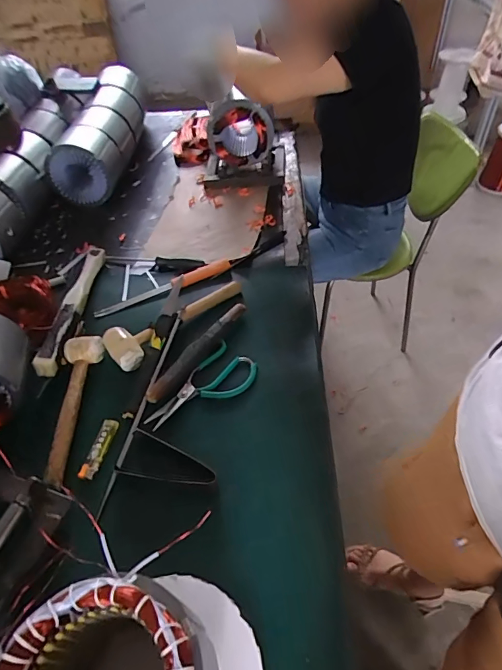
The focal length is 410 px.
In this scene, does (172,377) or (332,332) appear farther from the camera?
(332,332)

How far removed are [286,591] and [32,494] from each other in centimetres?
34.7

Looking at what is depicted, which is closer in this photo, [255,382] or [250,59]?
[255,382]

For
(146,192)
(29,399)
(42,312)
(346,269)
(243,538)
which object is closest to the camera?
(243,538)

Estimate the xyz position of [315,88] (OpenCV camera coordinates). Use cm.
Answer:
(14.5, -55.6, 93.3)

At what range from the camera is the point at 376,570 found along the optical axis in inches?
43.46

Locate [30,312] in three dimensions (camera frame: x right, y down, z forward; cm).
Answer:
(-42.2, -4.2, 79.4)

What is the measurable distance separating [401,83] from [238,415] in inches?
37.27

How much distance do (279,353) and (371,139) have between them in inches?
31.19

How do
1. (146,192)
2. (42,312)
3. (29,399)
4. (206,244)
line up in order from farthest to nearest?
(146,192)
(206,244)
(42,312)
(29,399)

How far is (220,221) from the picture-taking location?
101.4 centimetres

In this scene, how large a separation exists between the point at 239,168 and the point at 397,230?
509 millimetres

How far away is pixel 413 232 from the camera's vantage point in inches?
54.66

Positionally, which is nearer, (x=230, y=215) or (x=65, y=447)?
(x=65, y=447)

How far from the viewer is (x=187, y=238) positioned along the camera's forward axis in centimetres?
95.9

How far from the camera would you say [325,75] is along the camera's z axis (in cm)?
91.8

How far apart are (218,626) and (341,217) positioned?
1.130m

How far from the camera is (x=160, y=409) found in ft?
2.031

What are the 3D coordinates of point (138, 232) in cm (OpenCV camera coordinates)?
(-27.8, -25.2, 102.4)

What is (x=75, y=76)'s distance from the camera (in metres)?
1.298

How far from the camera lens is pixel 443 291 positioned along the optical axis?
2.140 m

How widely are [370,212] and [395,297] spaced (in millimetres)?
883

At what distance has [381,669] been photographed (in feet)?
3.374
